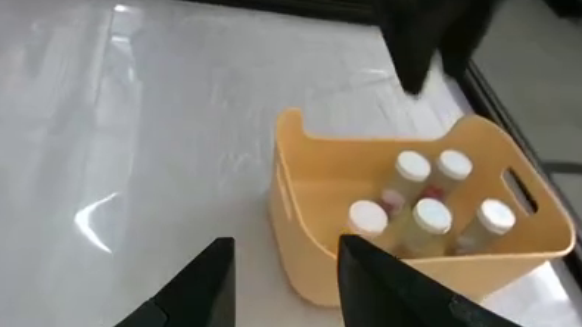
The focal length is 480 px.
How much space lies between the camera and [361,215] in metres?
0.33

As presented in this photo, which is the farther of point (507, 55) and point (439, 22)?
point (507, 55)

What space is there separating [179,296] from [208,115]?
1.294ft

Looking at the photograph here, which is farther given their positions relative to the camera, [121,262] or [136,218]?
[136,218]

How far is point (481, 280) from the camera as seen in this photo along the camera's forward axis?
1.099 ft

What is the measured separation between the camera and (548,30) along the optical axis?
305.8 centimetres

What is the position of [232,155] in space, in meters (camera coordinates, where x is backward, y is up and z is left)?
(-0.428, 0.007, 0.053)

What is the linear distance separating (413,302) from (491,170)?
36.9cm

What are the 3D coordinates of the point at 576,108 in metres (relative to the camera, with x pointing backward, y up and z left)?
(-2.446, 0.263, -1.368)

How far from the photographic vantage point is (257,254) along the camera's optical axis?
14.15 inches

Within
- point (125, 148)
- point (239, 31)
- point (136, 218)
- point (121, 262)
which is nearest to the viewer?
point (121, 262)

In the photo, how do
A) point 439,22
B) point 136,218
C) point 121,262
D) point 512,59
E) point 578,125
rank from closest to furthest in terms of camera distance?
point 439,22 < point 121,262 < point 136,218 < point 578,125 < point 512,59

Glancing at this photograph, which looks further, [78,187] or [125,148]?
[125,148]

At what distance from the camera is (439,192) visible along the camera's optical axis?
0.41 metres

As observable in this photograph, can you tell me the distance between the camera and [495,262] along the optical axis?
1.018 ft

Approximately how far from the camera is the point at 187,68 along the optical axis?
1.656 ft

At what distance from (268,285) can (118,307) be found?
10.4cm

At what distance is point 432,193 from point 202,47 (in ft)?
0.97

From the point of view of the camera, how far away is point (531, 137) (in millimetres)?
2173

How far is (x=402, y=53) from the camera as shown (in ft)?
0.91

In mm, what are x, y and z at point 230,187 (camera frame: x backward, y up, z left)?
(-399, -20, 51)

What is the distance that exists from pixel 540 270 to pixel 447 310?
399mm

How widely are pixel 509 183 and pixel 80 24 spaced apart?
45.5cm
